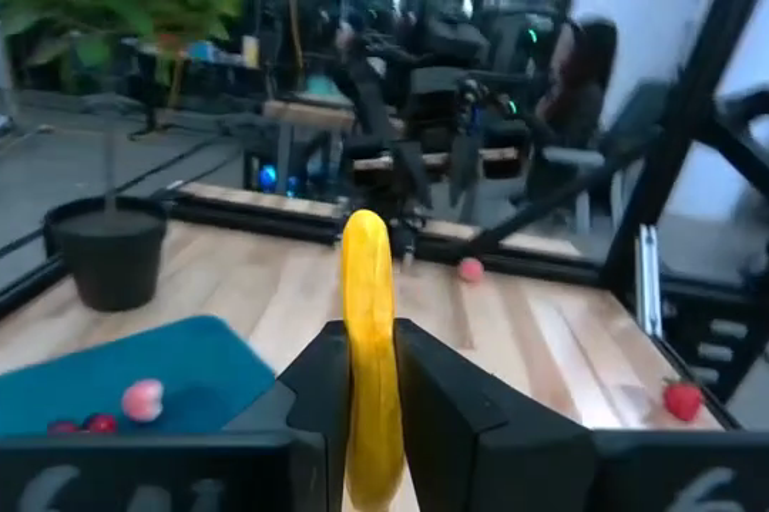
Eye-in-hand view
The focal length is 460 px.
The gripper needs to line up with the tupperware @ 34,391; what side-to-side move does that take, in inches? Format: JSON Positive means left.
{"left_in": 8}
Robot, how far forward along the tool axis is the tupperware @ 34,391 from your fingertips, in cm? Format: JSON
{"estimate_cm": 17}
